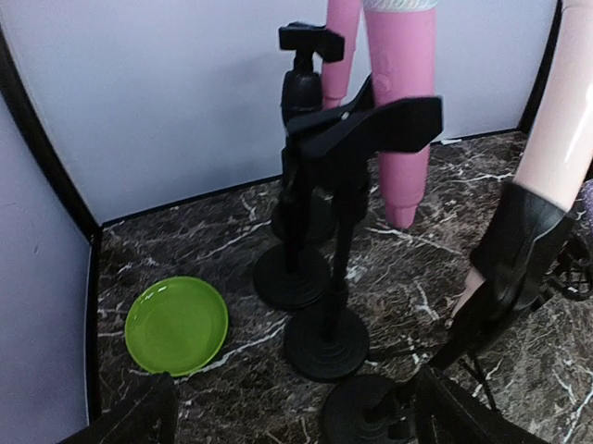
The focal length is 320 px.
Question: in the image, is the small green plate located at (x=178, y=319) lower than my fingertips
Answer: No.

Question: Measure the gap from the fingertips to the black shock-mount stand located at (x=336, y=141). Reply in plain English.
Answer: About 0.109 m from the black shock-mount stand located at (x=336, y=141).

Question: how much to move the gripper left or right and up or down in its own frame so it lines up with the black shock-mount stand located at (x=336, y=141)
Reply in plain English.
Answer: The sideways and vertical offset from the gripper's axis to the black shock-mount stand located at (x=336, y=141) is 0.020 m to the right and 0.063 m up.

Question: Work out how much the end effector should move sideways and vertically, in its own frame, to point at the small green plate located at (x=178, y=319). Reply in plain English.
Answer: The in-plane displacement from the gripper axis to the small green plate located at (x=178, y=319) amounts to 0.156 m to the left and 0.199 m down.

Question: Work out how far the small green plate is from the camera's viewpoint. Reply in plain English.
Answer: Approximately 0.407 m.

